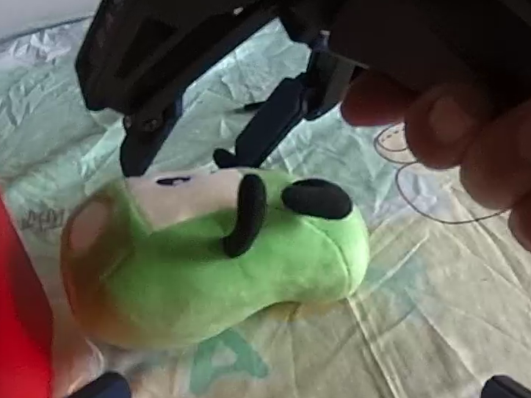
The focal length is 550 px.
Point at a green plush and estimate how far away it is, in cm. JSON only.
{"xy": [170, 259], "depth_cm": 19.1}
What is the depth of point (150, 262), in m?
0.189
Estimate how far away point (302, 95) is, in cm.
22.2
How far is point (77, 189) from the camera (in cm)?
31.9
